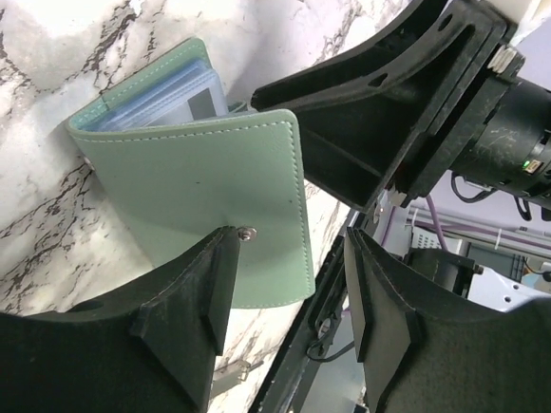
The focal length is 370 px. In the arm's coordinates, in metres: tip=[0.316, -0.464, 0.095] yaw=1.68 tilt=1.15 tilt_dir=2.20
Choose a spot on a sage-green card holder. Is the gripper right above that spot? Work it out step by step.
Sage-green card holder: pixel (182, 180)
Going straight down, the gripper lands at: (280, 234)
Gap right in the image ≈ -0.021 m
Gap up in the image ≈ 0.025 m
Image right, in the arm's axes = (cos(yaw), sin(yaw)) = (cos(1.68), sin(1.68)) = (-0.109, 0.994)
Image up, in the arm's axes = (-sin(yaw), cos(yaw)) = (-0.994, -0.109)
Move = gap right × image right + gap up × image up = -0.021 × (-0.109, 0.994) + 0.025 × (-0.994, -0.109) = (-0.023, -0.024) m
New position = tip + move = (0.316, -0.464) + (-0.023, -0.024) = (0.293, -0.488) m
Length of the move = √((-0.023)² + (-0.024)²) = 0.033 m
Lined up (within 0.02 m)? 0.033 ≥ 0.02, so no
